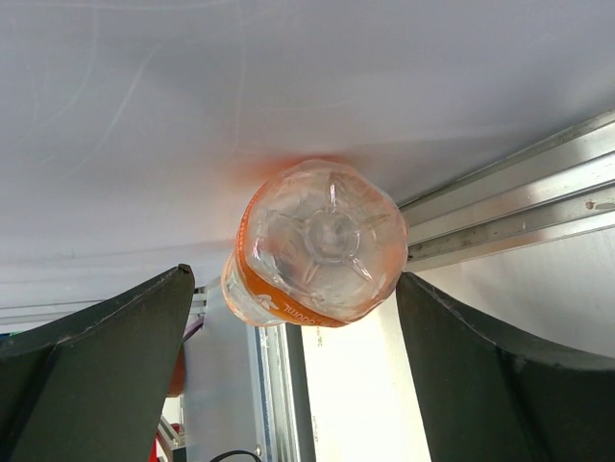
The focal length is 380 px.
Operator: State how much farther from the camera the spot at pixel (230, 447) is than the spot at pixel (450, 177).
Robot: 10.4 inches, approximately.
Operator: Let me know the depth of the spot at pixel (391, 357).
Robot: Its depth is about 7.9 inches.
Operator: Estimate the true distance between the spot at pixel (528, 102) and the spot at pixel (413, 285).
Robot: Looks like 2.9 inches.
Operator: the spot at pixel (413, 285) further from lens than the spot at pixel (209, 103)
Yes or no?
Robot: Yes.
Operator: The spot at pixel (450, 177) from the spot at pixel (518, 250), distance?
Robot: That's roughly 2.9 inches.
